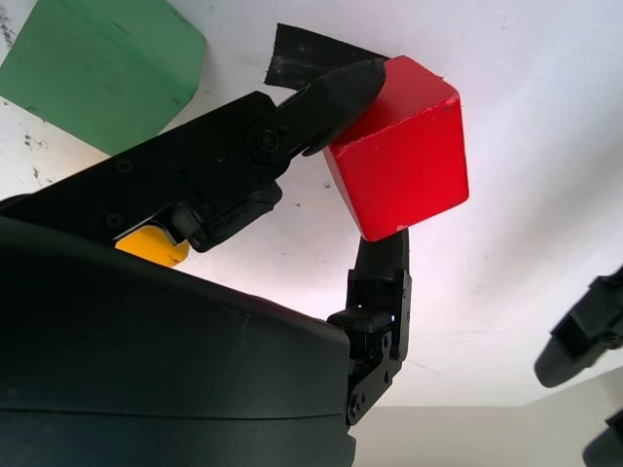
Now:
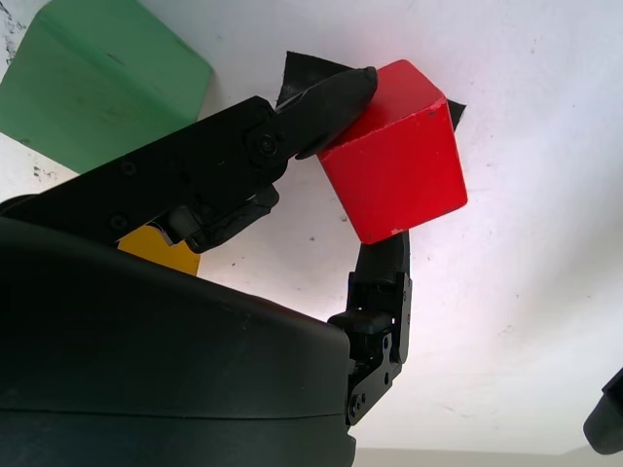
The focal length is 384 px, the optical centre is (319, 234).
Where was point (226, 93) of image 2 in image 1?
[219, 62]
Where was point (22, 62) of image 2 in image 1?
[31, 30]
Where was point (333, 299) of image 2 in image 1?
[317, 262]
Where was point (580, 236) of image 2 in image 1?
[543, 201]
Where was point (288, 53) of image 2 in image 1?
[279, 25]
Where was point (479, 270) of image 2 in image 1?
[452, 234]
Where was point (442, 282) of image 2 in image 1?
[418, 245]
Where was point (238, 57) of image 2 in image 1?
[230, 28]
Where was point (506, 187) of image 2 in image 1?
[478, 155]
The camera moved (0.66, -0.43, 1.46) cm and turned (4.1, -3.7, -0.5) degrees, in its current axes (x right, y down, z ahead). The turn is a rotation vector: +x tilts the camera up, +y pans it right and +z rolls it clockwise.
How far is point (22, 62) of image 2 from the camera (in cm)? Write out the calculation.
Match in image 1: (31, 30)
Lens distortion: small
Without the rotation = (31, 30) rotated by (-4.1, 3.7, 0.5) degrees = (78, 70)
Disparity in x = 78 - 22 = 56 px
Pixels from centre = 78 - 319 = -241 px
Depth = (focal length * move right - pixels from centre * move ahead) / disparity = (384 * 0.66 - (-241) * 1.46) / 56 = (253.44 - (-351.86)) / 56 = 605.3 / 56 = 10.8 cm
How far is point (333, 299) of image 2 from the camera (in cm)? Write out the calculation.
Match in image 1: (317, 262)
Lens distortion: small
Without the rotation = (317, 262) rotated by (-4.1, 3.7, 0.5) degrees = (342, 290)
Disparity in x = 342 - 333 = 9 px, too small to triangulate
Depth: about 29.5 cm
